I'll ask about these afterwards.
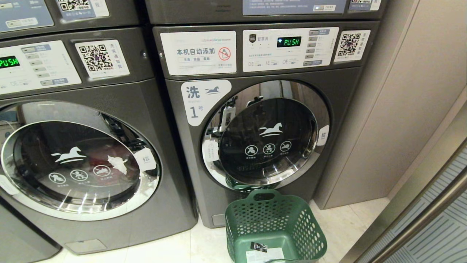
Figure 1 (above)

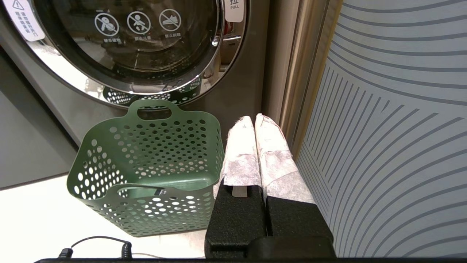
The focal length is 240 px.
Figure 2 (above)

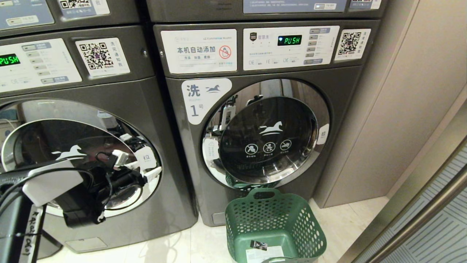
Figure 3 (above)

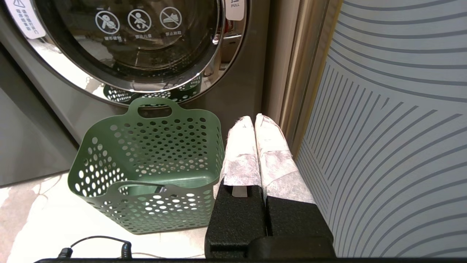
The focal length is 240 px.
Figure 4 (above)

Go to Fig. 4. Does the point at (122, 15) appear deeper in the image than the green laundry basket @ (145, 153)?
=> No
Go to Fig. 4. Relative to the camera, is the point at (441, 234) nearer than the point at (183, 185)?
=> Yes
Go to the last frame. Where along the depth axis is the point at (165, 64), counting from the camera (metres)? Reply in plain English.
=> In camera coordinates, the point at (165, 64) has a depth of 0.655 meters.
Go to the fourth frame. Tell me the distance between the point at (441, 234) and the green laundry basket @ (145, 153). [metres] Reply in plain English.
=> Taking depth into account, the point at (441, 234) and the green laundry basket @ (145, 153) are 0.769 meters apart.
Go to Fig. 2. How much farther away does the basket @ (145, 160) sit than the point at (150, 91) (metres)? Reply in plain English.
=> Depth-wise, the basket @ (145, 160) exceeds the point at (150, 91) by 0.149 meters.
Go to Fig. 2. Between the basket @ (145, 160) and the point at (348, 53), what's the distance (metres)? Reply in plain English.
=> The distance from the basket @ (145, 160) to the point at (348, 53) is 0.726 meters.
